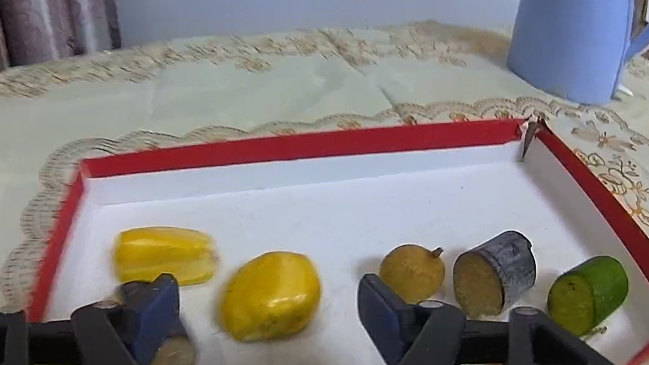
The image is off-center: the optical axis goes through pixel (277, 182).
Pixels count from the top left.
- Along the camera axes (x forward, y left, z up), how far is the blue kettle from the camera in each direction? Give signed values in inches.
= (14.3, -13.1, 7.6)
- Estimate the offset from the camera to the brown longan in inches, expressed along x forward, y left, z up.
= (7.5, -2.5, -1.7)
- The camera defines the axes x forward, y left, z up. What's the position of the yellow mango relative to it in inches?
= (7.0, 0.0, -1.9)
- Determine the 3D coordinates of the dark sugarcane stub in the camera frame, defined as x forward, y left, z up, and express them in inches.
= (6.8, -3.9, -1.6)
